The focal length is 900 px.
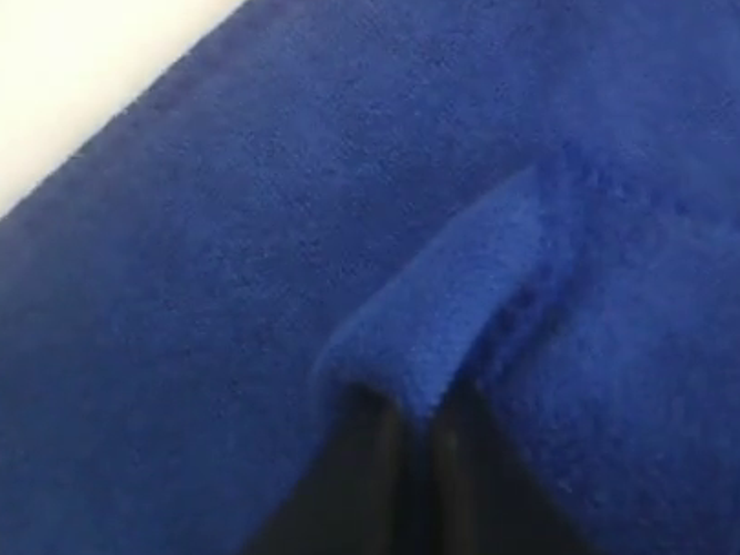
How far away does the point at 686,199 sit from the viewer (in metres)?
0.144

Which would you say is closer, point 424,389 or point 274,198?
point 424,389

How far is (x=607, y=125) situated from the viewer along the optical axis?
0.481ft

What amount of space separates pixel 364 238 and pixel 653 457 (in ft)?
0.179

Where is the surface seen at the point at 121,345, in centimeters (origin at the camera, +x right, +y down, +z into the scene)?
(-3.9, 1.0, 14.4)

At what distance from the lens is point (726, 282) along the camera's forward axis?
0.455 feet

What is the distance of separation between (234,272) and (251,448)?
27mm

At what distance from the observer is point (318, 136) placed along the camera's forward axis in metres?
0.148

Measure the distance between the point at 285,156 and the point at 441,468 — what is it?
0.230 ft

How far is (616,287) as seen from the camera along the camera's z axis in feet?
0.456

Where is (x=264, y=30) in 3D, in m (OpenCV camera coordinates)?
(-0.018, -0.042, 0.151)

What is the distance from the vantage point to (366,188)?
14.7 cm

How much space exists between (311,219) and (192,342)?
0.027 m

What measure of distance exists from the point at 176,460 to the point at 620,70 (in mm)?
95

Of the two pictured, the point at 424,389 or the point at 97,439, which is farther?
the point at 97,439

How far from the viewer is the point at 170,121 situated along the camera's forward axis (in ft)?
0.489

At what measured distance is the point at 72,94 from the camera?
150 mm

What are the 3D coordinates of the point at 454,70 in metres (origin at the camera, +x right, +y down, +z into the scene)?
(0.014, -0.035, 0.149)

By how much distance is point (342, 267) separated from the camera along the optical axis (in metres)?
0.144

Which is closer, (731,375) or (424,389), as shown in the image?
(424,389)

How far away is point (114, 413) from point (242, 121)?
0.165 feet
